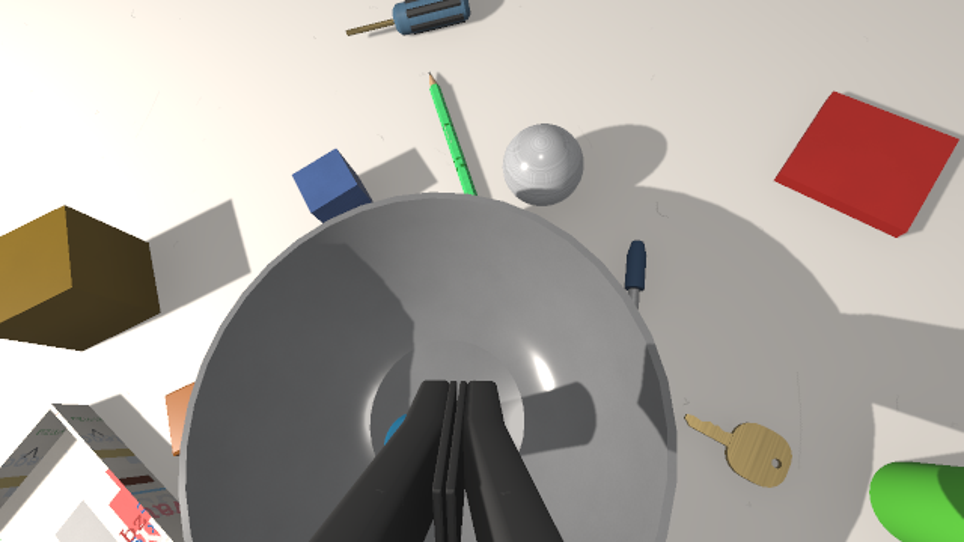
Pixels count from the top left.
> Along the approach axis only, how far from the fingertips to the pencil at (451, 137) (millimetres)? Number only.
174
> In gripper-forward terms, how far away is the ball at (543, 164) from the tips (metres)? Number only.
0.115
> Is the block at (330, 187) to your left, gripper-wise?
Yes.
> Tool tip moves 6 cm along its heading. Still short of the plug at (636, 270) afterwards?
Yes.
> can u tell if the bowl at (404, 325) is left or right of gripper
left
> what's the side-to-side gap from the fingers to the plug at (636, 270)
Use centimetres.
8.1 right
